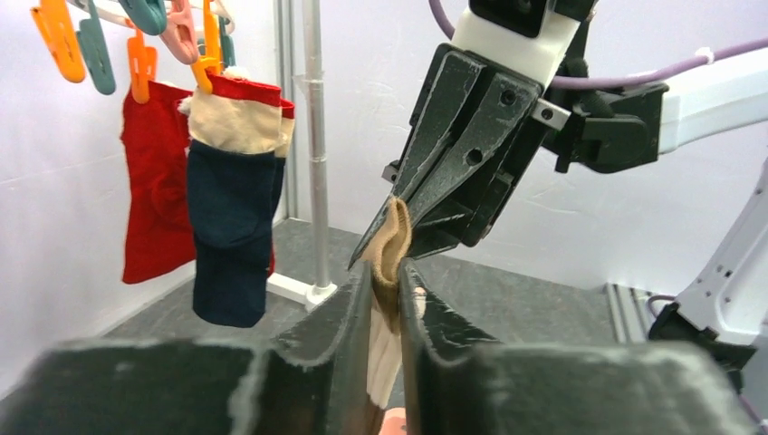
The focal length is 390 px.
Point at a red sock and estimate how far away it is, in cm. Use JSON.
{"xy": [156, 135], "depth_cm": 38.7}
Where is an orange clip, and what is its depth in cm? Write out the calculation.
Pixel: (68, 45)
Edge pixels: (47, 45), (75, 36)
Span in the image = √((75 − 47)² + (45 − 36)²) = 29 px
Actual span ≈ 2.1 cm
Distance from the camera = focal length × actual span ÷ span in the image = 390 × 2.1 ÷ 29 = 28.2 cm
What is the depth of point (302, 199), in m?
0.967
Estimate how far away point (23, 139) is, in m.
0.451
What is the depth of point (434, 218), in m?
0.208
